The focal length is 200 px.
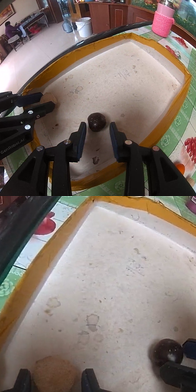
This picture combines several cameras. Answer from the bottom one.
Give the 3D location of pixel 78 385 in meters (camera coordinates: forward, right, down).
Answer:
(0.127, -0.012, 0.064)

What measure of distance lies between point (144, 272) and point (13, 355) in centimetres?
16.4

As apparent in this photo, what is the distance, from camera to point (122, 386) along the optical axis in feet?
0.45

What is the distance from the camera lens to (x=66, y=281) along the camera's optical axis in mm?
179

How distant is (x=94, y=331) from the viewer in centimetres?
15.8

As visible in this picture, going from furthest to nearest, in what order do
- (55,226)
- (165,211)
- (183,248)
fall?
(183,248) > (165,211) > (55,226)

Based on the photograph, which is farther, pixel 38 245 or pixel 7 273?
pixel 38 245

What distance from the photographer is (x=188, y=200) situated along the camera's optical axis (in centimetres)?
44.7

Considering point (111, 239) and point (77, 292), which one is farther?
point (111, 239)

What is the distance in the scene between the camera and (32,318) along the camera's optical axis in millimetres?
146

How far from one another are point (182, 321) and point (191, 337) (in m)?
0.02

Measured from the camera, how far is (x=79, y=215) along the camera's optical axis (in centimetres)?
21.0

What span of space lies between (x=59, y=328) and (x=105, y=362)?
4.5cm

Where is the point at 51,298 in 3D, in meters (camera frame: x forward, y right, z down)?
(0.163, -0.040, 0.003)

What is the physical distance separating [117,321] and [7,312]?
9.4 centimetres

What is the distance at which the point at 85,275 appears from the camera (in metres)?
0.19

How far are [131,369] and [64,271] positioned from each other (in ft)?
0.35

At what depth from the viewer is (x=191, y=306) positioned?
21.4cm

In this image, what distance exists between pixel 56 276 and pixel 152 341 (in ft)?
0.35

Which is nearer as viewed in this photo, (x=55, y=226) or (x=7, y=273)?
(x=7, y=273)

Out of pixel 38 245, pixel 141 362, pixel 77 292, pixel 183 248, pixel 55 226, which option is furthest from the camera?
pixel 183 248

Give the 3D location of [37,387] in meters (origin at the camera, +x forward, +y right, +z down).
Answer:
(0.104, -0.035, 0.056)

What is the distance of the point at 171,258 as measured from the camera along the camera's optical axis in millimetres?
256
